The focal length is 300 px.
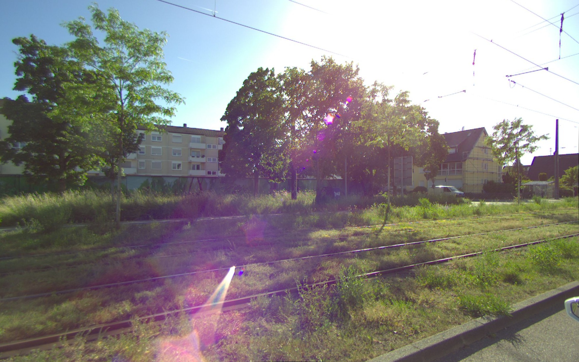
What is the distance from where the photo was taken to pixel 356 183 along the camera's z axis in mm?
37934

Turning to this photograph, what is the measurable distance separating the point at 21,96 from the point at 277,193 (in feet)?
62.9

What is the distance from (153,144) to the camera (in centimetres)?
6160

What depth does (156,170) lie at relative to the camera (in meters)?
61.9

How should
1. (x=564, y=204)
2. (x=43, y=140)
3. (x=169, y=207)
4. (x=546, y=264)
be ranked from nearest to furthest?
(x=546, y=264), (x=169, y=207), (x=43, y=140), (x=564, y=204)

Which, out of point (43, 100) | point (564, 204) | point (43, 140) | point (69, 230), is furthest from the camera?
point (564, 204)

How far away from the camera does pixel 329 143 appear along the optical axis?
22.0 meters

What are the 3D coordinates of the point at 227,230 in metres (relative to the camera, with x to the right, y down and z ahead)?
(-2.02, 1.43, 9.37)

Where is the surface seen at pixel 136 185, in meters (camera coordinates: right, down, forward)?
(-13.30, 0.17, 25.37)

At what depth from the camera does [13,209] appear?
13.5m

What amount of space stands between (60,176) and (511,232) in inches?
927

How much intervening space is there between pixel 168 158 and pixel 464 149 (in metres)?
57.1

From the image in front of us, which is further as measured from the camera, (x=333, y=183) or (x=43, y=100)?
(x=333, y=183)

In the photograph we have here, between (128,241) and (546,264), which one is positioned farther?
(128,241)

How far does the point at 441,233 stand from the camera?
8.97 metres

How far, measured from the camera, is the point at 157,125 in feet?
32.5

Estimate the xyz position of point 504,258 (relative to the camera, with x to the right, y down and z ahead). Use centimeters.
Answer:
(418, 141, 582)

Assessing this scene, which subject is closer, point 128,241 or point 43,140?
point 128,241

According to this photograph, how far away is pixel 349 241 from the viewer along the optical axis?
25.3ft

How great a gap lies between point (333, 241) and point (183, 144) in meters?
62.6

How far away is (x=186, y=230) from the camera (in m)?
9.40

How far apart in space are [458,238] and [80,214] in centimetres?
1542

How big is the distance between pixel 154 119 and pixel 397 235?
829cm
